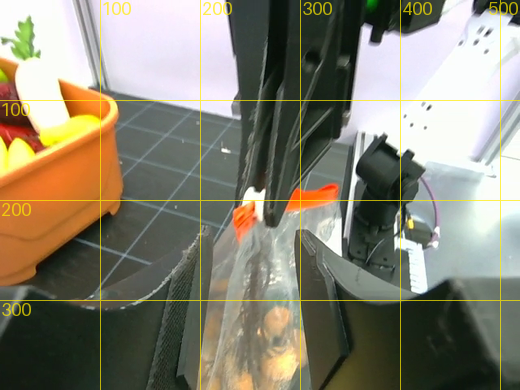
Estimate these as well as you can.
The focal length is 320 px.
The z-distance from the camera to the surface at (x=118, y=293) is 0.076 meters.
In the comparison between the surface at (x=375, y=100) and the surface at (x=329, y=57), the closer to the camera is the surface at (x=329, y=57).
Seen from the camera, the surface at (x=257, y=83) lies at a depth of 0.155 meters.
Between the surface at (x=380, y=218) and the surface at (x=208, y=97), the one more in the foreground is the surface at (x=380, y=218).
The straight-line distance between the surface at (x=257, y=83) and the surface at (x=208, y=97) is 0.710 meters.
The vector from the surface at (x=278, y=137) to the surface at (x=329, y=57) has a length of 0.050 meters.
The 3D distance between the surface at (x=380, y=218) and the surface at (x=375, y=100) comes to 0.350 meters.
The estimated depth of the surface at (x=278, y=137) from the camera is 0.152 meters.
